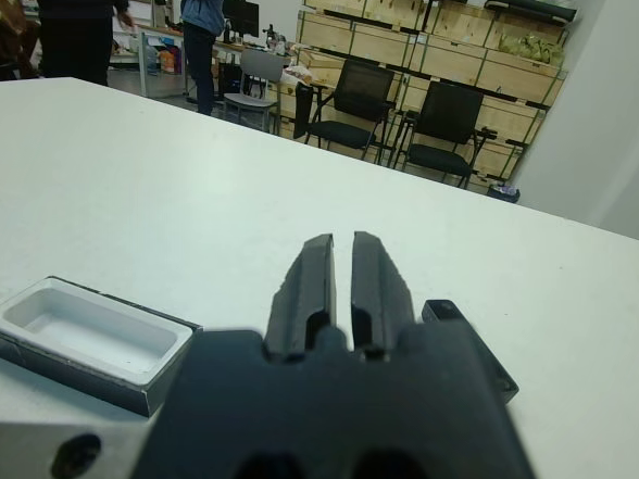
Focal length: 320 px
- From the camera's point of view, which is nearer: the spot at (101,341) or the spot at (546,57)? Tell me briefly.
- The spot at (101,341).
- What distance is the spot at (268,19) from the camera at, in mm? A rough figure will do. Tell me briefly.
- It's about 3514 mm away.
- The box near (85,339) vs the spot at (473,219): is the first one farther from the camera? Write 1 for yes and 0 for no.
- 0
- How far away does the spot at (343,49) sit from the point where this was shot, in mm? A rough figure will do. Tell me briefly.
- Close to 2740 mm.
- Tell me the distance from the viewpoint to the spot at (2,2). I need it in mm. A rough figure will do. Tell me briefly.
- It's 1494 mm away.
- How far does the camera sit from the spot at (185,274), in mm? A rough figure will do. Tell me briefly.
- About 267 mm from the camera.
